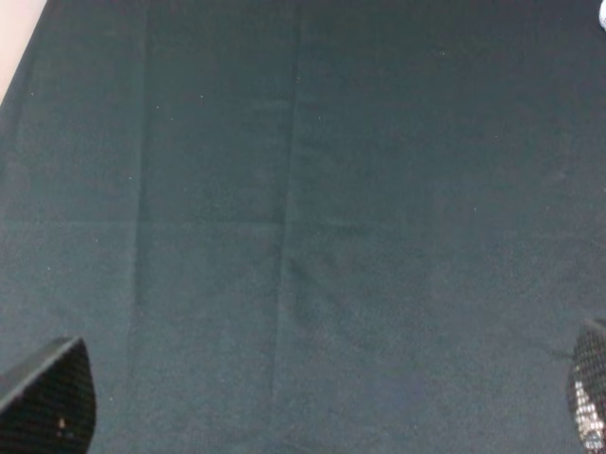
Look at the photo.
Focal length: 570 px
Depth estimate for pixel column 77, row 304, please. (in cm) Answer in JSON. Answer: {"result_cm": 37.9}
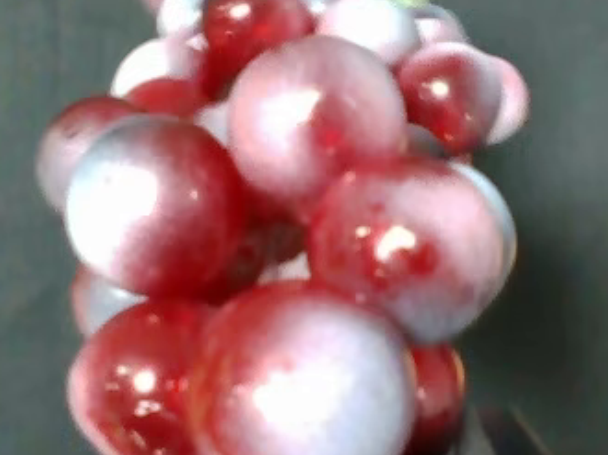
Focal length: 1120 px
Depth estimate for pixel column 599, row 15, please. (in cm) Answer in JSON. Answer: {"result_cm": 44.0}
